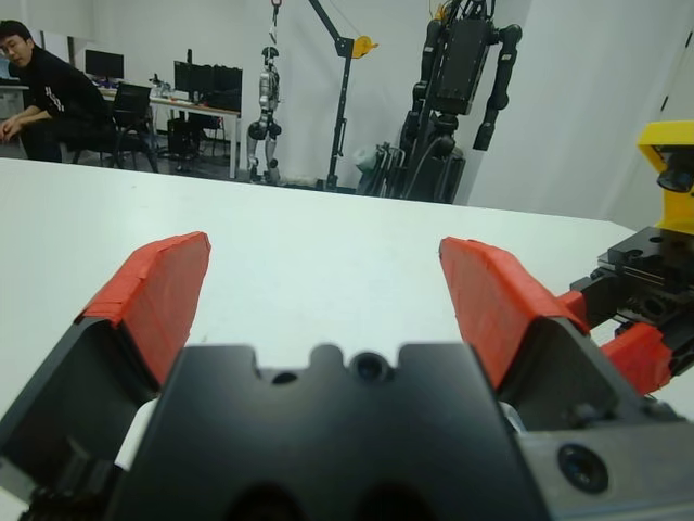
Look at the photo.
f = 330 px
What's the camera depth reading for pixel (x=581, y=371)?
Looks like 61 millimetres.
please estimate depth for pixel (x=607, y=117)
Roughly 1933 millimetres.
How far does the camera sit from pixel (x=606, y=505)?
About 38 millimetres from the camera.
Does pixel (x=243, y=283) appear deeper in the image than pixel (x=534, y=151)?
no
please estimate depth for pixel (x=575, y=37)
Depth: 1716 millimetres.
